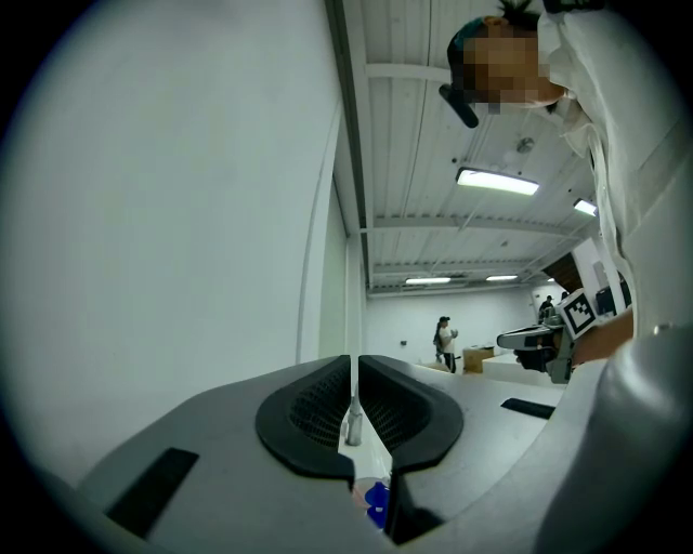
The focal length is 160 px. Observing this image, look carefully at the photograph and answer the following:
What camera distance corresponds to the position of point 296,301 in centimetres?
22.5

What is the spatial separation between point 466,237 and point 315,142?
3531 mm

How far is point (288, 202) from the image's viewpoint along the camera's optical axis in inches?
8.23

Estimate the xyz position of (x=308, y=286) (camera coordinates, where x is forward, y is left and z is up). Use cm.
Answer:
(26.2, 6.7, -1.6)

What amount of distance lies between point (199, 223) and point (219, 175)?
44 millimetres

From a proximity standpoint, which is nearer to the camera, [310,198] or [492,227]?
[310,198]

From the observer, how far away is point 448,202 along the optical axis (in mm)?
2097

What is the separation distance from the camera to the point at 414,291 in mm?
4535

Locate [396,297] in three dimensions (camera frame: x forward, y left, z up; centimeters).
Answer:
(493.5, -148.5, -63.8)

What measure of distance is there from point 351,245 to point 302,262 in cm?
210.1

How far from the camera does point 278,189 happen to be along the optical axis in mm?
182

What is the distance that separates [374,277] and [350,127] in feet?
11.266

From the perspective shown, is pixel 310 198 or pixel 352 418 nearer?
pixel 310 198

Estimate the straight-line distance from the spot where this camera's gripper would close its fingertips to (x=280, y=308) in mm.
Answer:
117

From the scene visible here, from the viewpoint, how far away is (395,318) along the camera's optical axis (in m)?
4.683

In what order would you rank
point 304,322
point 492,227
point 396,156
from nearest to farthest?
point 304,322 < point 396,156 < point 492,227

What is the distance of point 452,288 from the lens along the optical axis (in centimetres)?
459.2

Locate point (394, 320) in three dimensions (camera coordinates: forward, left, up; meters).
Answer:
(4.666, -1.356, -1.318)

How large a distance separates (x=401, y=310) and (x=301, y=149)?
4957 millimetres

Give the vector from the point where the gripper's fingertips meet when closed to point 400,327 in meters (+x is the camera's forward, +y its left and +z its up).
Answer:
(4.476, -1.498, -1.448)

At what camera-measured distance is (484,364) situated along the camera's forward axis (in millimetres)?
2380

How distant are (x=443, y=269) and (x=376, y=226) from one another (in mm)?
2564

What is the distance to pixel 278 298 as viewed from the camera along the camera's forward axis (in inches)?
7.18

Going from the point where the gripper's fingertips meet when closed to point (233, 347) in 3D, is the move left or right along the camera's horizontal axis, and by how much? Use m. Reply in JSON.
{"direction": "left", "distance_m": 0.098}

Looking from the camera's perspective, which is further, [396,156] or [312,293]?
[396,156]

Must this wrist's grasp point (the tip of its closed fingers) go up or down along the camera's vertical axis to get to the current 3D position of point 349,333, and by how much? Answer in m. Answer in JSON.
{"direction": "down", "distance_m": 0.612}

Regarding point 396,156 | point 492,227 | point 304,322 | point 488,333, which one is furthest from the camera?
point 488,333
